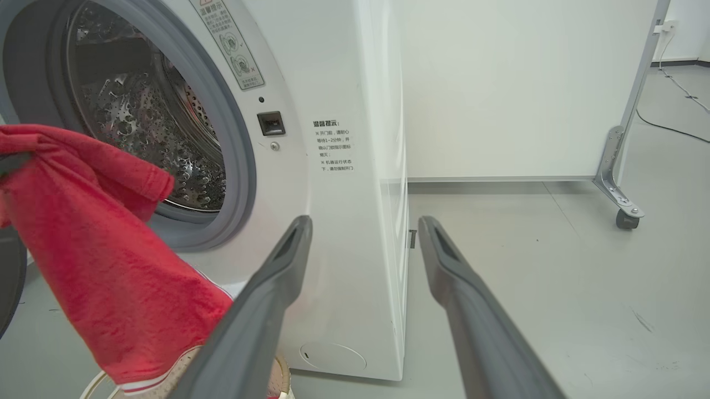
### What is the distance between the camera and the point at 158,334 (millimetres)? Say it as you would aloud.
Two hundred forty-nine millimetres.

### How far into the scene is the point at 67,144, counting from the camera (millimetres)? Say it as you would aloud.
One hundred eighty-five millimetres.

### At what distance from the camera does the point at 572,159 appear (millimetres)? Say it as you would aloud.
Six hundred seventy-nine millimetres.

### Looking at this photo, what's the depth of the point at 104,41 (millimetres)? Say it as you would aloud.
Three hundred sixty-four millimetres.

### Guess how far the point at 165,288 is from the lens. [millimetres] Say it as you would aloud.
Two hundred thirty-nine millimetres.

